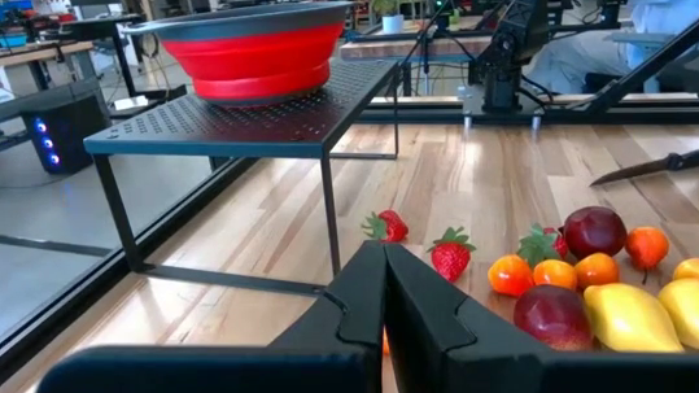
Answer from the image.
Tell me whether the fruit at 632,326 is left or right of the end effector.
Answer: right
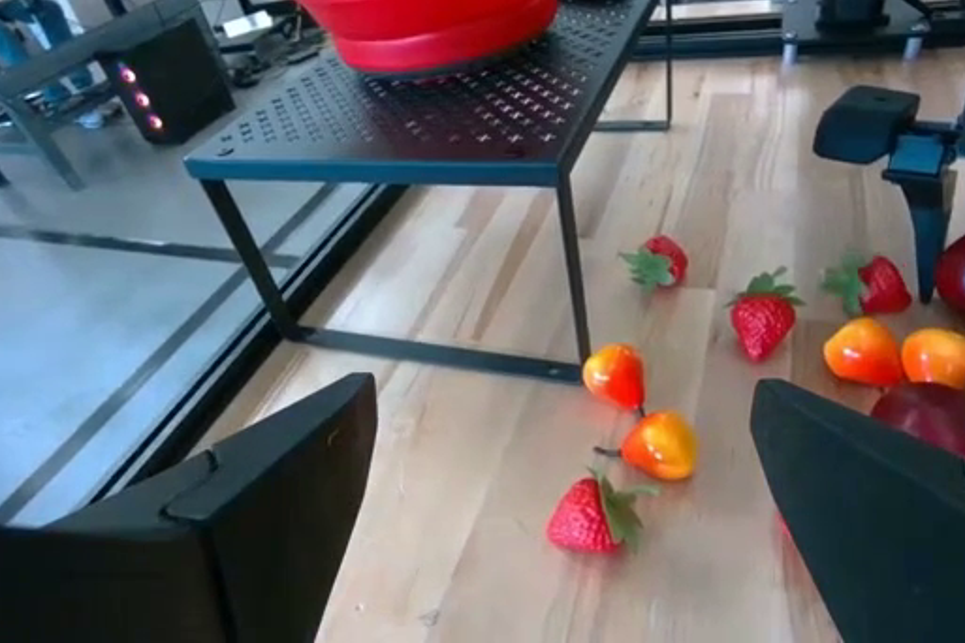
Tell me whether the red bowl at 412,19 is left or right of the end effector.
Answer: left
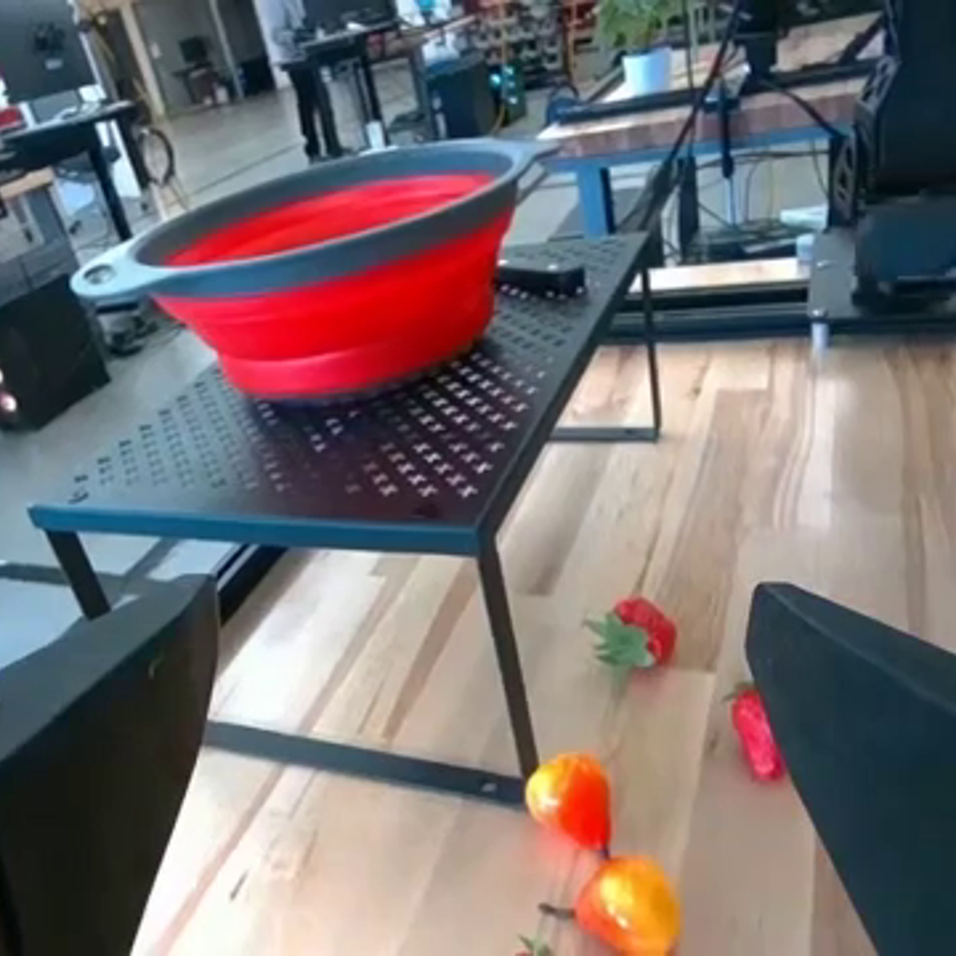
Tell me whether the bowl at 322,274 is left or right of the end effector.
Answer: left
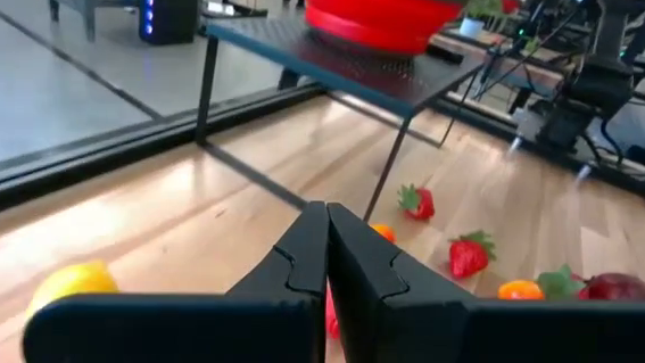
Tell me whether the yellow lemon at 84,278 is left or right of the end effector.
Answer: left
